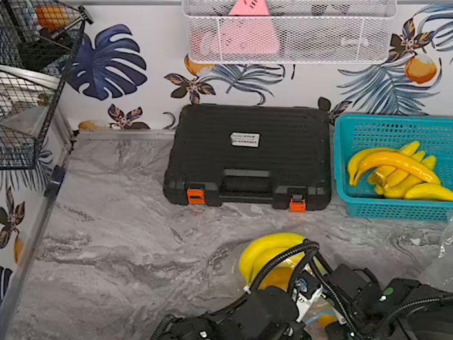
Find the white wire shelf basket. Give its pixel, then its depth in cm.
(338, 27), 96.0 cm
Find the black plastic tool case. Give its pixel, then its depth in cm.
(218, 156), 110.2 cm
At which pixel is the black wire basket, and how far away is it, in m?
(17, 53), 0.949 m
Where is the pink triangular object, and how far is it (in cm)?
(247, 31), 88.5 cm
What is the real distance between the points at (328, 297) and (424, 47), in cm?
64.5
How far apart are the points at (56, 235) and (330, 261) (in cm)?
59.8
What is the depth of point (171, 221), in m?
1.08
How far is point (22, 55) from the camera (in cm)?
93.7
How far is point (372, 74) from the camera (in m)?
1.14
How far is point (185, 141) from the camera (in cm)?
112.7
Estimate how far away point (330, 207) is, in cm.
109.4
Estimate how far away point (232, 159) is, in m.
1.11
